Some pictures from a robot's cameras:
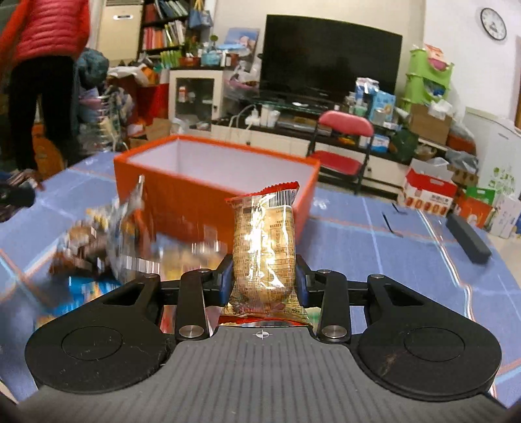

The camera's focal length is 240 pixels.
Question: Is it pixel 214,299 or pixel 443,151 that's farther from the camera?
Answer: Measured from the camera, the farther of pixel 214,299 and pixel 443,151 is pixel 443,151.

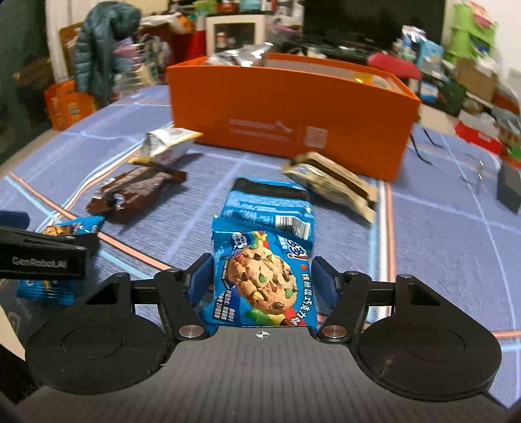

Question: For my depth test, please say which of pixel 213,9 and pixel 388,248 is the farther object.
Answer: Out of pixel 213,9 and pixel 388,248, the one further from the camera is pixel 213,9.

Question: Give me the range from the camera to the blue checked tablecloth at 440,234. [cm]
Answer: The blue checked tablecloth at 440,234 appears at a camera distance of 20cm.

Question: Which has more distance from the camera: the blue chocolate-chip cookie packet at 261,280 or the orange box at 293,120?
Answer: When the orange box at 293,120 and the blue chocolate-chip cookie packet at 261,280 are compared by camera distance, the farther is the orange box.

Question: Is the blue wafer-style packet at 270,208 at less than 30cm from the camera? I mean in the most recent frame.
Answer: Yes

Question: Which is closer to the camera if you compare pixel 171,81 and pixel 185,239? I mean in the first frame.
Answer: Looking at pixel 171,81 and pixel 185,239, the camera sits closer to pixel 185,239.

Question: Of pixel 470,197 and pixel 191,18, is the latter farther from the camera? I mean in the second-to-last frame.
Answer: Yes

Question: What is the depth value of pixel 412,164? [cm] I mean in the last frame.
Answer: Measured from the camera, pixel 412,164 is 30cm away.

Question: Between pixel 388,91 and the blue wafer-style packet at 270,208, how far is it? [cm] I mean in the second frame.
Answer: The blue wafer-style packet at 270,208 and pixel 388,91 sit about 16cm from each other.

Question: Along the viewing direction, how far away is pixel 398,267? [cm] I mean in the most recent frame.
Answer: The camera sees pixel 398,267 at a depth of 17cm.

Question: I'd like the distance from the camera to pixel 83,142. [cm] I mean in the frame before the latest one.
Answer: Pixel 83,142 has a depth from the camera of 122cm.

